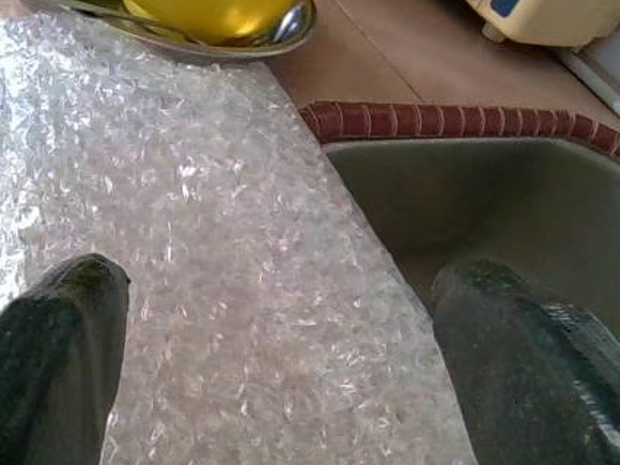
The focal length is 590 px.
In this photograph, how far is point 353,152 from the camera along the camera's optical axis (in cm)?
33.0

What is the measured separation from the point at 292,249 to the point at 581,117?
33.5cm

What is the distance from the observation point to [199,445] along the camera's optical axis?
13.1 cm

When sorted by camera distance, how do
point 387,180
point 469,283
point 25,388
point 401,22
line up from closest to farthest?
point 25,388, point 469,283, point 387,180, point 401,22

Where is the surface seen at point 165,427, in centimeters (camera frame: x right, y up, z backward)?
(-3.4, -4.5, -13.1)

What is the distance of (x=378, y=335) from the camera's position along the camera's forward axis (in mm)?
178

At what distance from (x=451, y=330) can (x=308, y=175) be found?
0.424 ft

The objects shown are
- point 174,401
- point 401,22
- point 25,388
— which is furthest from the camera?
point 401,22

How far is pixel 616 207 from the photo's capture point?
44.5 centimetres

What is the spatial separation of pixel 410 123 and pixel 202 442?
25.8 cm

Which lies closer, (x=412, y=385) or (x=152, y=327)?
(x=152, y=327)

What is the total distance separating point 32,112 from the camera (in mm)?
190

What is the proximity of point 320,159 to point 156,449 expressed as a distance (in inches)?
5.21

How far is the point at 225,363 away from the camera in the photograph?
15.0cm

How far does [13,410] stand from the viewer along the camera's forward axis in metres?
0.06

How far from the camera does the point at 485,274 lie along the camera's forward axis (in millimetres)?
91

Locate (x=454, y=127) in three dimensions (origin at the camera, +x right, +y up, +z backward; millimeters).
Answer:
(88, 64, -370)

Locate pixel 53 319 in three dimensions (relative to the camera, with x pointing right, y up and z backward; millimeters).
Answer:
(-32, -11, -70)

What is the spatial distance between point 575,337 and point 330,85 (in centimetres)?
27.9

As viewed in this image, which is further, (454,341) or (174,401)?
(174,401)

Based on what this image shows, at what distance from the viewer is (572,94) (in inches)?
18.41

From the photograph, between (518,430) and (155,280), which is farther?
(155,280)

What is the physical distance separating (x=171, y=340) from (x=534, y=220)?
387 millimetres
